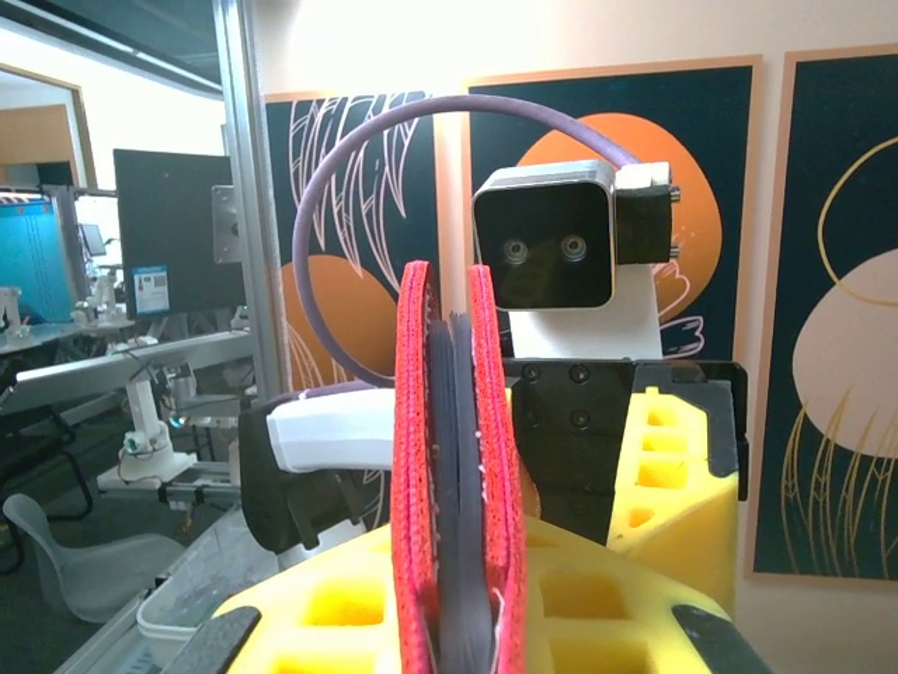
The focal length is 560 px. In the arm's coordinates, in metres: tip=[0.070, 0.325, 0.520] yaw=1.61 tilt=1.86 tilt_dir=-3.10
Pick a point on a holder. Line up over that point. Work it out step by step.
Holder: at (414, 464)
Going straight down, the gripper lands at: (460, 547)
Offset right in the picture ≈ -0.006 m
Offset up in the picture ≈ -0.021 m (measured in the arm's xy plane; from this camera angle, the point appears above the landing spot)
Picture right, in the arm's axes = (cos(yaw), sin(yaw)) = (cos(1.61), sin(1.61)) = (-0.039, 0.999)
Picture up, in the arm's axes = (-sin(yaw), cos(yaw)) = (-0.999, -0.039)
Move = offset right · picture right + offset up · picture up = -0.006 · (-0.039, 0.999) + (-0.021) · (-0.999, -0.039) = (0.021, -0.005) m
Goal = tip + move = (0.070, 0.325) + (0.021, -0.005) = (0.091, 0.320) m
Distance to move = √(0.021² + (-0.005)²) = 0.022 m
Already lined up (within 0.02 m)? 0.022 ≥ 0.02, so no
